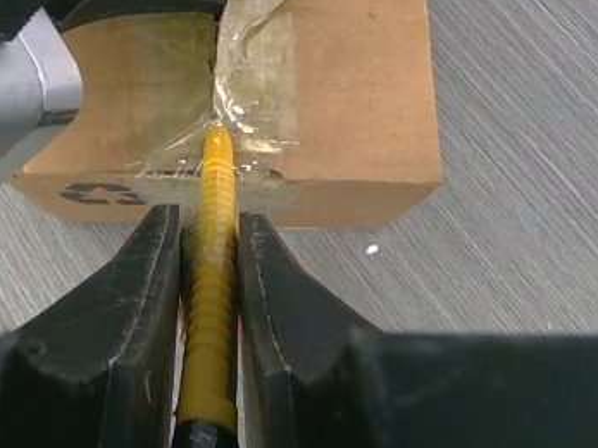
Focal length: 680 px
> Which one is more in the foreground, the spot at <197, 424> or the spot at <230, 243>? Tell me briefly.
the spot at <197, 424>
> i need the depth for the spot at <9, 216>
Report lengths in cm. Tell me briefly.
The camera is 30 cm from the spot at <9, 216>.
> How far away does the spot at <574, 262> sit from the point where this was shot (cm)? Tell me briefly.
Close to 32 cm.
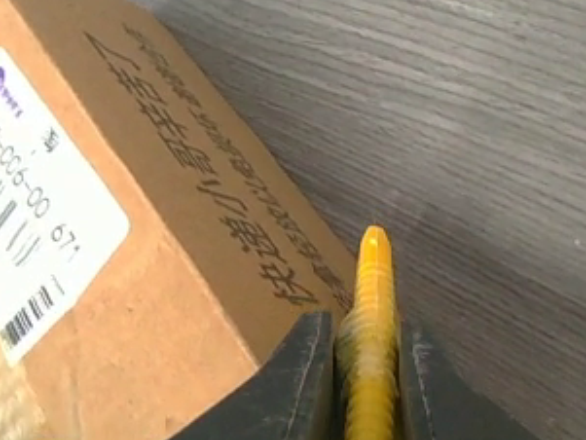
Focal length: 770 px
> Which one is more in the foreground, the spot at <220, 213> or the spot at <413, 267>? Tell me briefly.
the spot at <220, 213>
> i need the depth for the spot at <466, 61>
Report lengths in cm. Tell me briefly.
The camera is 23 cm from the spot at <466, 61>.
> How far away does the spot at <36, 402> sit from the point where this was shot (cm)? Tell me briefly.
Close to 19 cm.
